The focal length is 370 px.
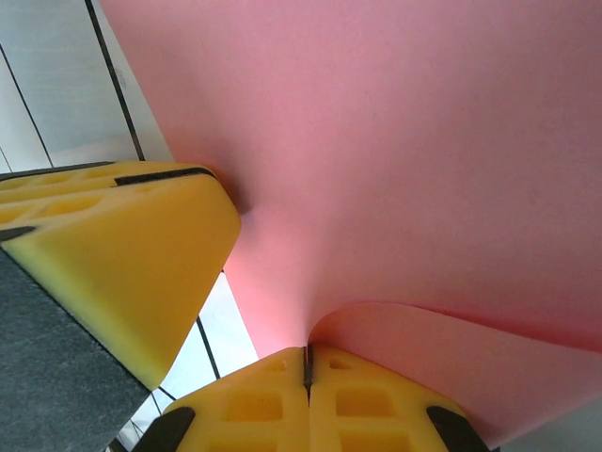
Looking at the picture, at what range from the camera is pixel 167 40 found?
0.084 m

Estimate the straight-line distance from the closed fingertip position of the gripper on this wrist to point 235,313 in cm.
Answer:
3.3

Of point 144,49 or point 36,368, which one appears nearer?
point 36,368

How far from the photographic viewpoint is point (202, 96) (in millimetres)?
83

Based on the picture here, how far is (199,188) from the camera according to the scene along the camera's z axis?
3.04 inches

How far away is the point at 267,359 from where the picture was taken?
0.267ft

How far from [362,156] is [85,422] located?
0.068 metres

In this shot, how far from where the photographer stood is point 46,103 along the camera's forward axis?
0.152 meters

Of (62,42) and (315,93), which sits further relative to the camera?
(62,42)

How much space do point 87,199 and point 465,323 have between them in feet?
0.238

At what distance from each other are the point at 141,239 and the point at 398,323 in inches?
1.97

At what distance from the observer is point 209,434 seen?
57 millimetres

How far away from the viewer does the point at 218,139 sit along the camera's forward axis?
85mm

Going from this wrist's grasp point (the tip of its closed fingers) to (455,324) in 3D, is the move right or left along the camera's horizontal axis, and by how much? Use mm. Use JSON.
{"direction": "right", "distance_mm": 24}

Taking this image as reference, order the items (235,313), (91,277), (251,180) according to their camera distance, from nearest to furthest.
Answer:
(91,277) → (251,180) → (235,313)

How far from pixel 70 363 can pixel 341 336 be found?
0.174 feet

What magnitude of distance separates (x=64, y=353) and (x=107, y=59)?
84 millimetres

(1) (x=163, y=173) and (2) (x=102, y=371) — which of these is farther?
(1) (x=163, y=173)

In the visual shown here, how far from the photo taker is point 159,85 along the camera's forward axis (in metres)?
0.093

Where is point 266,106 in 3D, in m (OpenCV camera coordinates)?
(-0.007, -0.024, 0.071)

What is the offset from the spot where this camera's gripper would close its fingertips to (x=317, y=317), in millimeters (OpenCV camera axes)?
(2, -14, -5)

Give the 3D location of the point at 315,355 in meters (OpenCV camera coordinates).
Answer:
(0.003, 0.028, 0.083)

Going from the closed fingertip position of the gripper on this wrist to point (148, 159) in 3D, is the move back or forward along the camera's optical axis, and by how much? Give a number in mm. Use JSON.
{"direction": "forward", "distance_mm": 19}

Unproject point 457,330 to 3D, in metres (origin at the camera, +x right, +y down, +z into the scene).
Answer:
(0.027, 0.017, 0.063)

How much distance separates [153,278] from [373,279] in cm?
4.1

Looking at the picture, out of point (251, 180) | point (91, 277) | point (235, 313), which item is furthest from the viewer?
point (235, 313)

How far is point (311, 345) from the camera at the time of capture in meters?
0.091
